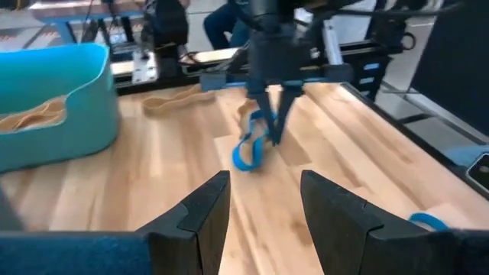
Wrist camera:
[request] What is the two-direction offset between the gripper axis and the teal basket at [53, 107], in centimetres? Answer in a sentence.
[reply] The alignment correction needed for the teal basket at [53, 107] in the gripper's own frame is 32.5 cm to the left and 3.1 cm down.
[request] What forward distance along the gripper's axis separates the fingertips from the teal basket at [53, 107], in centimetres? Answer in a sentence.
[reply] To be level with the teal basket at [53, 107], the gripper must still advance 29.4 cm.
